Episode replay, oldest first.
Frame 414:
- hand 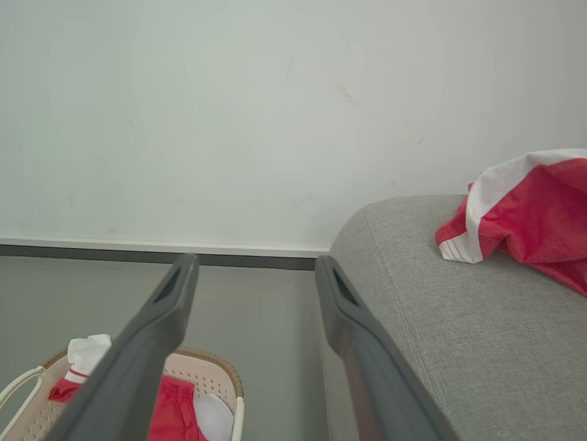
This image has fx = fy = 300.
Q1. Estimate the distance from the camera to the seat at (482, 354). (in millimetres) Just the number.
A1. 219

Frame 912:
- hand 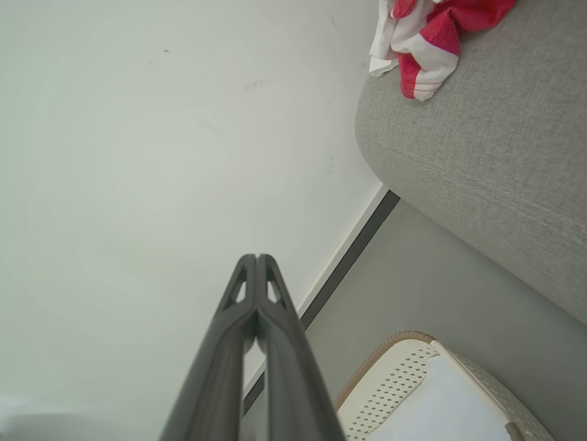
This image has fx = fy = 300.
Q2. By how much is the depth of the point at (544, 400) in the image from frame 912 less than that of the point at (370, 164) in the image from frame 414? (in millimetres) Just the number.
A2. 271

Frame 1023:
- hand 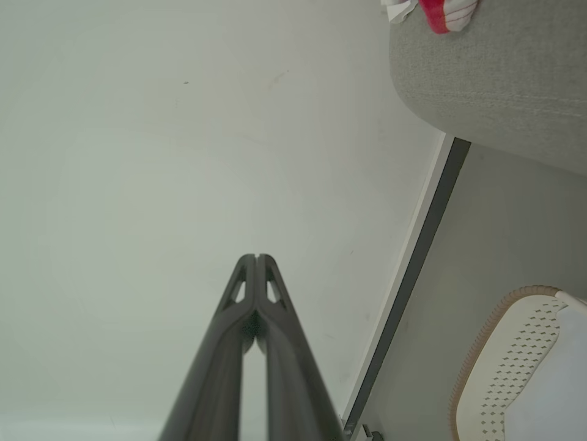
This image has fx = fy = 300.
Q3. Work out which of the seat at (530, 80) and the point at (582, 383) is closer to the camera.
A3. seat at (530, 80)

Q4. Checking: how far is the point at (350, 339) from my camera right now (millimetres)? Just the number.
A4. 844

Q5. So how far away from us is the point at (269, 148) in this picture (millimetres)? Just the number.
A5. 615

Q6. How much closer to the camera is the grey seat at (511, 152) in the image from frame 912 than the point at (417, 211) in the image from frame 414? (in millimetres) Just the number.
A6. 197

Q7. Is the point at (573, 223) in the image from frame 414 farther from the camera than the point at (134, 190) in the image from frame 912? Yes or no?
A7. no

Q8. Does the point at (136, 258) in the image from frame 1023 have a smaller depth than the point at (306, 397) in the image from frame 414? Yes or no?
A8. no

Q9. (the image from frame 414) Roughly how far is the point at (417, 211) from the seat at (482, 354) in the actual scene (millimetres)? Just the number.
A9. 207

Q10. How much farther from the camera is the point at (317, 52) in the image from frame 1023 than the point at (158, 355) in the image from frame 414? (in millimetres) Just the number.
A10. 494

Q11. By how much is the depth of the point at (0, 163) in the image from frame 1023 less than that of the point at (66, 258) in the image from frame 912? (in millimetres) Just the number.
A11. 84

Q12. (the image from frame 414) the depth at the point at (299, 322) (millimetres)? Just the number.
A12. 655

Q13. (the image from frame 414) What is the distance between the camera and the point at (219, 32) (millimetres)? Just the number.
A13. 530

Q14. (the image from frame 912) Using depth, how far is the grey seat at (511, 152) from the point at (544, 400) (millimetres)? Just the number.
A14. 387

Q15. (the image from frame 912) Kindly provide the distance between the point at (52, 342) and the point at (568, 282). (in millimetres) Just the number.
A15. 989

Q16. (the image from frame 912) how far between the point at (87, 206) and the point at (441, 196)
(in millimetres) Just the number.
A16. 646

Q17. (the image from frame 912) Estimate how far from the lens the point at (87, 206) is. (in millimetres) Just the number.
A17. 587

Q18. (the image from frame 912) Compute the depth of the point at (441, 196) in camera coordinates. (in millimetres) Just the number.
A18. 273

